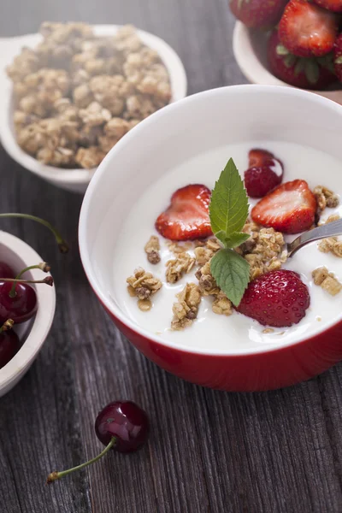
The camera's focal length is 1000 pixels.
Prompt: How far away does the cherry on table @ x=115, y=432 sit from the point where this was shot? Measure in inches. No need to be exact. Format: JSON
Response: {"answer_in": 17}

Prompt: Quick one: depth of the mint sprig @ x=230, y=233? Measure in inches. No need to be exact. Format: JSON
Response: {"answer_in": 16}

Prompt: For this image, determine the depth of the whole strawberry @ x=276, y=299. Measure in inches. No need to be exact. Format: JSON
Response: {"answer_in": 15}

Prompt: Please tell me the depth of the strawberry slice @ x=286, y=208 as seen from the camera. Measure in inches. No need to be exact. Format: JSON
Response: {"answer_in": 16}

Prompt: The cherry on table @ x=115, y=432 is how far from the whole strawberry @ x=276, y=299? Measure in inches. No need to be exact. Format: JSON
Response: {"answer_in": 4}

